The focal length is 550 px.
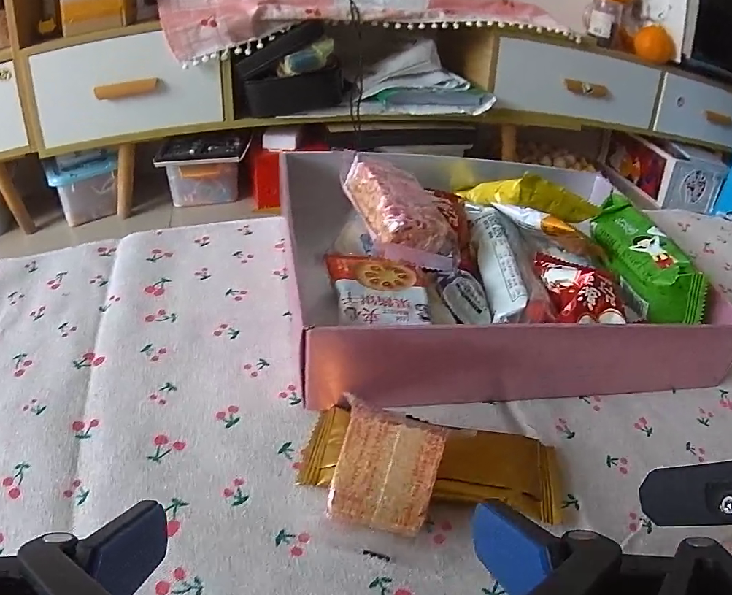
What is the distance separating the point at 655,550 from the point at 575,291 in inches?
5.31

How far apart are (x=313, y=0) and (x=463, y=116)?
1.262 feet

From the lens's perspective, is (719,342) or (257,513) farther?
(719,342)

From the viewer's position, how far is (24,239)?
995mm

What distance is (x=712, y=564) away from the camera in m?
0.075

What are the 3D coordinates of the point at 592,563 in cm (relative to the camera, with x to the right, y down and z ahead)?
(4.1, 4.5, 8.1)

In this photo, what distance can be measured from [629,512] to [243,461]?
0.541ft

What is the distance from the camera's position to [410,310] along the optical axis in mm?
239

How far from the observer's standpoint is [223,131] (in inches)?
41.82

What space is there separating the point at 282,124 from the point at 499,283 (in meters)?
0.888

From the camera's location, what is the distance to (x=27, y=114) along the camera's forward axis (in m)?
0.845

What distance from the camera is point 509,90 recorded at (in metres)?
1.080

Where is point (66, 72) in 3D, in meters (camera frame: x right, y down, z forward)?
(-0.528, -0.435, 0.828)

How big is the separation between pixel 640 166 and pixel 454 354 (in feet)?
4.676

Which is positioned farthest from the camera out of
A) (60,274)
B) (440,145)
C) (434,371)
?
(440,145)

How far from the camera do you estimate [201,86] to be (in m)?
0.927

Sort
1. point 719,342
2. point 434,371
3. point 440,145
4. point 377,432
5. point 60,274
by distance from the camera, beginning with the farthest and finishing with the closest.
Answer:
point 440,145, point 60,274, point 719,342, point 434,371, point 377,432

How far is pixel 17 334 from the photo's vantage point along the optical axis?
263 millimetres

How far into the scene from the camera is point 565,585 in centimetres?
7.4

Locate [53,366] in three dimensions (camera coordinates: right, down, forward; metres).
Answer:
(-0.158, 0.031, 0.243)

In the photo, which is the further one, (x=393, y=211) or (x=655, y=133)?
(x=655, y=133)

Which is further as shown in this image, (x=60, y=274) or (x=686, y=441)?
(x=60, y=274)

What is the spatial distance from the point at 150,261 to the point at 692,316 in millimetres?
325
